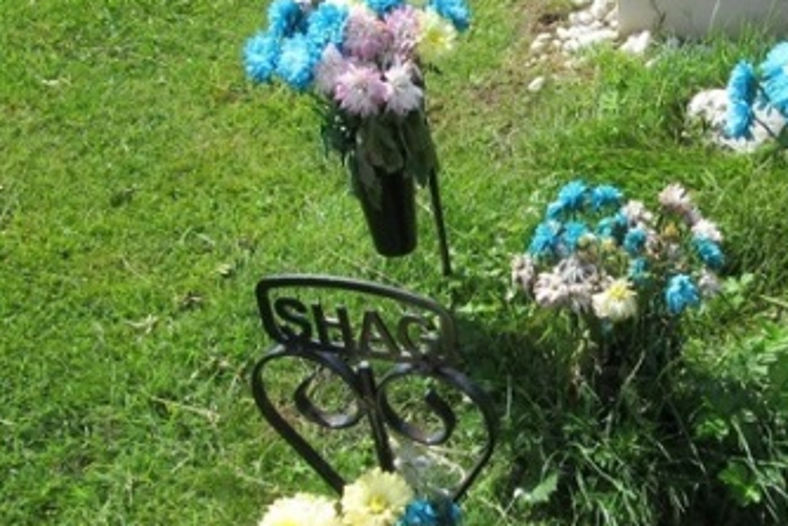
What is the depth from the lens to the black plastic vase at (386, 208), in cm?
360.2
